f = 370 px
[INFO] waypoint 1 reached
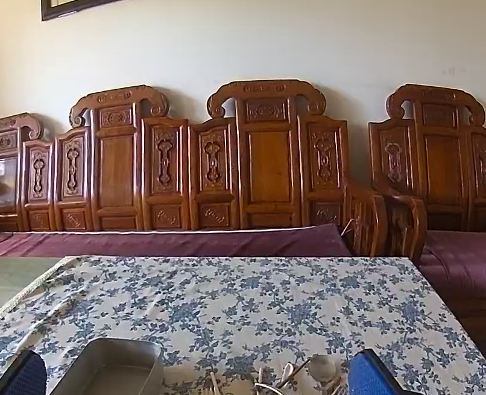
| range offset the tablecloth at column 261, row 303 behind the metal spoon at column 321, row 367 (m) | 0.23 |
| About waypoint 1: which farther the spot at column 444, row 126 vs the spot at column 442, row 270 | spot at column 444, row 126 |
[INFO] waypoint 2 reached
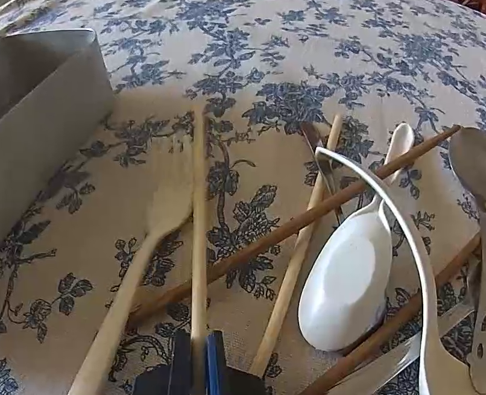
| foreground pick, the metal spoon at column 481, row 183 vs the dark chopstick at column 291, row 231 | dark chopstick |
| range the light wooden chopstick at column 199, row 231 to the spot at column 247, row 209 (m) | 0.03 |
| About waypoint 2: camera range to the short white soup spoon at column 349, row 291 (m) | 0.13 |
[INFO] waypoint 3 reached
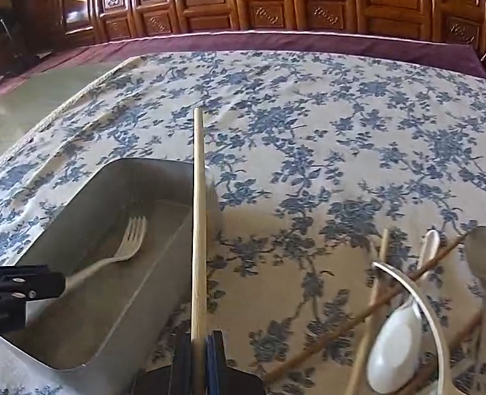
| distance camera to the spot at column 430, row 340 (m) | 0.23 |
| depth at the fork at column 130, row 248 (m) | 0.32 |
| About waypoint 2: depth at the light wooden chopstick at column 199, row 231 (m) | 0.16 |
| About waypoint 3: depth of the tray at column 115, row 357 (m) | 0.20 |
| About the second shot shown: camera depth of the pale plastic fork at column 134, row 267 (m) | 0.15 |
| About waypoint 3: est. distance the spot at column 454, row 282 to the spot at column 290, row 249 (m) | 0.14 |
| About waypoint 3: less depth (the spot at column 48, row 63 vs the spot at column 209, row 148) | spot at column 209, row 148 |
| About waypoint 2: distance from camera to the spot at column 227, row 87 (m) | 0.25 |
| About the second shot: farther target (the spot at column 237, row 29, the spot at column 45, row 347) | spot at column 237, row 29 |
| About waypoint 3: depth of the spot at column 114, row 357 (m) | 0.20 |
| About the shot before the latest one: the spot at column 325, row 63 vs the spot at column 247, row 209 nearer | spot at column 247, row 209 |
